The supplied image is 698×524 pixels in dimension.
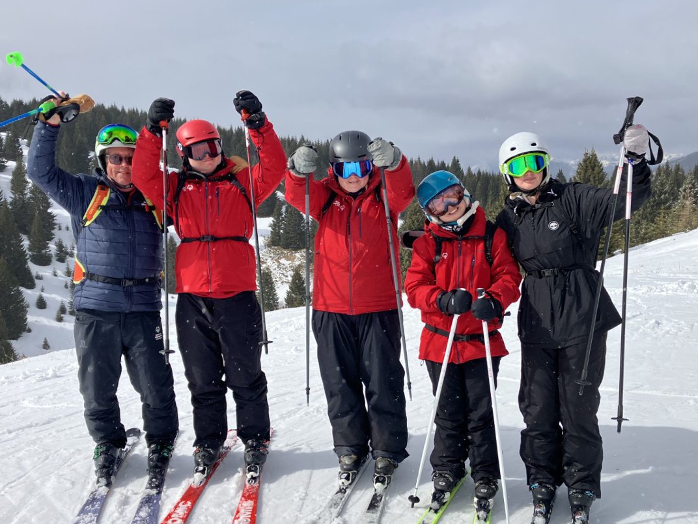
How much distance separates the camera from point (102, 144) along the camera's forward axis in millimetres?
3834

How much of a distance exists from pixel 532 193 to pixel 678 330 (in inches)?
242

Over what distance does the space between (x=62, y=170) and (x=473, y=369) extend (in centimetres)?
324

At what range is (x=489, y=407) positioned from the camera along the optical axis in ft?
10.8

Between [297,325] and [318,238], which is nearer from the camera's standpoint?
[318,238]

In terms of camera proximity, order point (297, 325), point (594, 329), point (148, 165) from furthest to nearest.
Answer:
point (297, 325)
point (148, 165)
point (594, 329)

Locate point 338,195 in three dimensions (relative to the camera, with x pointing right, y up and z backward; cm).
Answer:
(-7, 45, -372)

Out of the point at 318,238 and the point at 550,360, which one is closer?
the point at 550,360

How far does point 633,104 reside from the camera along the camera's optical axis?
3133 millimetres

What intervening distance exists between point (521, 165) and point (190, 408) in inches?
159

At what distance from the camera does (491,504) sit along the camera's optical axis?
3.17 metres

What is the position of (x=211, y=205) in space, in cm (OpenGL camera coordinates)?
(-91, 37, -369)

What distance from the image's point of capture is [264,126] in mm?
3656

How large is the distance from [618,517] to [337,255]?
2317 millimetres

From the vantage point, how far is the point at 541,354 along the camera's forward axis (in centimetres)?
320

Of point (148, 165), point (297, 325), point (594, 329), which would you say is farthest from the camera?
point (297, 325)

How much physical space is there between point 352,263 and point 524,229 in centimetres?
108

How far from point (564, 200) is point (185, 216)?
2.40 meters

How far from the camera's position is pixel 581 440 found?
308 cm

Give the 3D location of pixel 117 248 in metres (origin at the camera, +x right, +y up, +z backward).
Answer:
(-1.57, 0.09, -3.75)

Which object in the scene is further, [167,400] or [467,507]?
[167,400]

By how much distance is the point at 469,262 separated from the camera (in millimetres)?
3354

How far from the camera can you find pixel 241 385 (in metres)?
3.79
